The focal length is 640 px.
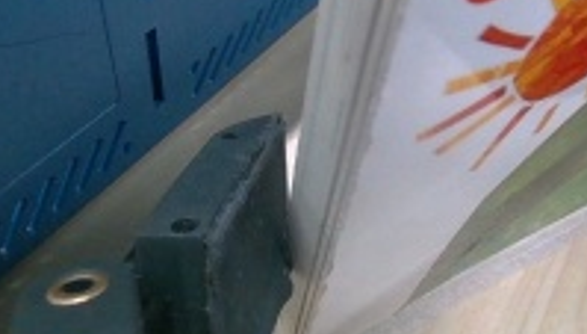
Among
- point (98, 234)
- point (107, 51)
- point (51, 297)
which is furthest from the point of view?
point (98, 234)

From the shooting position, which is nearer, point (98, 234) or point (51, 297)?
point (51, 297)

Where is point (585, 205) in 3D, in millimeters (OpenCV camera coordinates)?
(74, 10, 154)

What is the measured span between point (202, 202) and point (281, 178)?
19 mm

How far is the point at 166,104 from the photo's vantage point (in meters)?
0.162

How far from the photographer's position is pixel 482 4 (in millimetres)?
58

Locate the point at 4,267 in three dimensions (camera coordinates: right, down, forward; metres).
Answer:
(-0.060, 0.021, 0.149)

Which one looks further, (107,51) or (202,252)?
(107,51)

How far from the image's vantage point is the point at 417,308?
0.465 feet

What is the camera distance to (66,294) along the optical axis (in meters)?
0.072

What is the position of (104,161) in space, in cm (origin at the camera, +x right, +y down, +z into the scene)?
(-4.3, -0.2, 15.7)

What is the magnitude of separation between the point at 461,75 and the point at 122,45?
85mm

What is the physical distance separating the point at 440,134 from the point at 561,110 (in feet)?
0.120

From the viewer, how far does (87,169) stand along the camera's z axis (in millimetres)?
153

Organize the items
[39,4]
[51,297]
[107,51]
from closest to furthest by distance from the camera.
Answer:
[51,297], [39,4], [107,51]

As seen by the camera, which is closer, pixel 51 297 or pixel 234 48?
pixel 51 297

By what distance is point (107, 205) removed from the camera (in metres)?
0.162

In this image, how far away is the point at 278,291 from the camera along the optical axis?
0.307 ft

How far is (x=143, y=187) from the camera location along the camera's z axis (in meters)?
0.165

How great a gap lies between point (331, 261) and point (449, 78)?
0.031 meters

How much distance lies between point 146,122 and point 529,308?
10.4 centimetres

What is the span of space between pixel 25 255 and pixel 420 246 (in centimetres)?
8.9

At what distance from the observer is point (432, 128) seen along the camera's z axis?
7.1 cm
